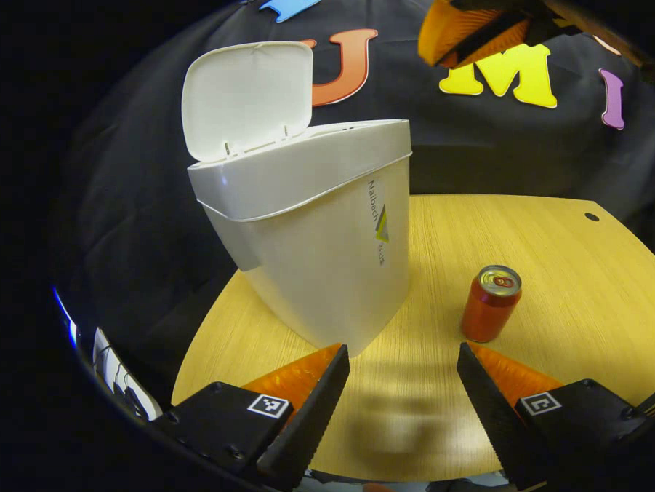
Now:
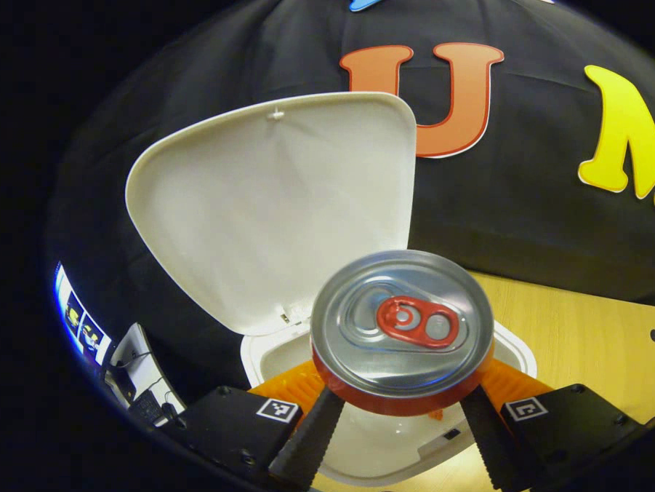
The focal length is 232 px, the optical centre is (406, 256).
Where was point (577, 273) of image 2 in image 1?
[477, 170]
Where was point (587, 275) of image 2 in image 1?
[488, 171]
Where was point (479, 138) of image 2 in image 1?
[362, 84]
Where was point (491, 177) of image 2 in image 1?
[376, 106]
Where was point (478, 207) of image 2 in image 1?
hidden
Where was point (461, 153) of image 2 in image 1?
[350, 96]
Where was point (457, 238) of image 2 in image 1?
hidden
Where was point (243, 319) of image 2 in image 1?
[205, 148]
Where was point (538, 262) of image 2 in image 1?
[436, 166]
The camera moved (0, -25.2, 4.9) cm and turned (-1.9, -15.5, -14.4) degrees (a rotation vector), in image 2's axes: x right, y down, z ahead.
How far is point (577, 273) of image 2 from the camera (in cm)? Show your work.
Same point in image 1: (477, 170)
Lens distortion: too large to triangulate
Depth by eye ≈ 43.5 cm
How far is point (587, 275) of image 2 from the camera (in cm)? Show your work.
Same point in image 1: (488, 171)
Lens distortion: too large to triangulate
Depth by eye ≈ 42.7 cm
